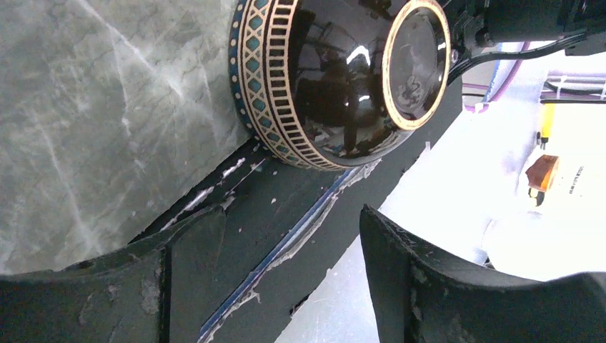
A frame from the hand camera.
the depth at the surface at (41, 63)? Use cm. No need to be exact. 9 centimetres from the camera.
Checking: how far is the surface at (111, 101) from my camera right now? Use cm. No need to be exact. Estimated at 11 centimetres.
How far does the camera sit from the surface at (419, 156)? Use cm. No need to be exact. Depth: 27 centimetres.
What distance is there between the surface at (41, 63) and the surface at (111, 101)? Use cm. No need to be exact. Straight line: 2 centimetres.
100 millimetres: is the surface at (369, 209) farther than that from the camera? yes
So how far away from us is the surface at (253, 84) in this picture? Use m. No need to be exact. Estimated at 0.13 metres.
